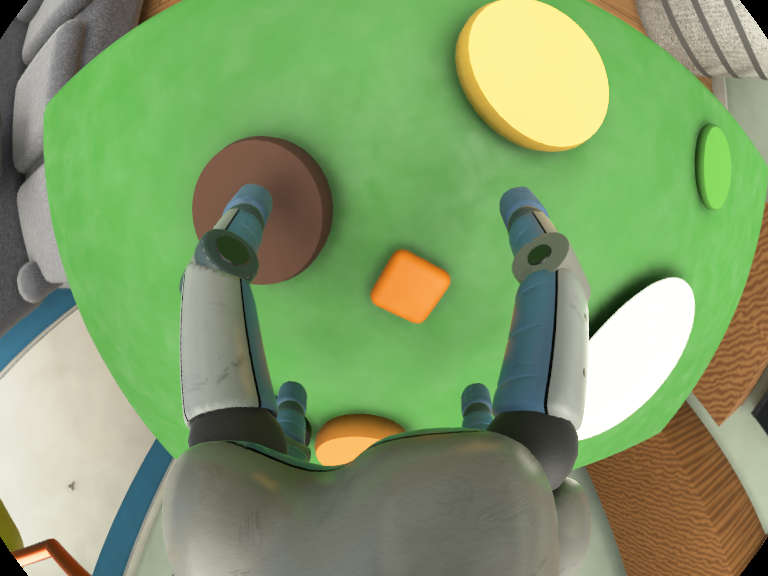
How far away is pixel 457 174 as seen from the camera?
165 millimetres

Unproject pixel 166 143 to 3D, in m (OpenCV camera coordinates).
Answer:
(-0.171, -0.113, 0.148)

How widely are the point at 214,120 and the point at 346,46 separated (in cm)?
10.4

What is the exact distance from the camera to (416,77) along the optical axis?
0.137 meters

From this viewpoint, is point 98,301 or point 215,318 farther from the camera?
point 98,301

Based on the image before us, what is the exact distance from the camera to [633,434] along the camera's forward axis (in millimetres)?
351

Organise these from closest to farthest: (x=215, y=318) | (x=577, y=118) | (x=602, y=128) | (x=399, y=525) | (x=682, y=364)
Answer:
(x=399, y=525), (x=215, y=318), (x=577, y=118), (x=602, y=128), (x=682, y=364)

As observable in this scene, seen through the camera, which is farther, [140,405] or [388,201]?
[140,405]

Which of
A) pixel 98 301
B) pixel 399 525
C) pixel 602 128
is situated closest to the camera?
pixel 399 525

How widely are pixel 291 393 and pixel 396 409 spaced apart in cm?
13.3

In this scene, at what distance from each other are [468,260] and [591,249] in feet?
0.375

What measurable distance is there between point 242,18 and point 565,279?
0.244m

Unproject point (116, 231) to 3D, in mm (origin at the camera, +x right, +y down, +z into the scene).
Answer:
(-265, -56, 177)

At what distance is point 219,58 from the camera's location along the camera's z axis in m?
0.122

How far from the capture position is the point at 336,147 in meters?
0.158

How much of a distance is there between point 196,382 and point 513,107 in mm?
182

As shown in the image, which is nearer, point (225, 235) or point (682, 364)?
point (225, 235)

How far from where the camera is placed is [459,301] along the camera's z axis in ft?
0.679

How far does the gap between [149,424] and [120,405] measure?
5.574ft

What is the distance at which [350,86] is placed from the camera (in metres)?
0.140

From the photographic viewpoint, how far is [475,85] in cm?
11.9

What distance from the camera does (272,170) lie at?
14.0 centimetres

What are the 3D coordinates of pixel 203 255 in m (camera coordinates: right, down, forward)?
(-0.050, -0.009, 0.065)
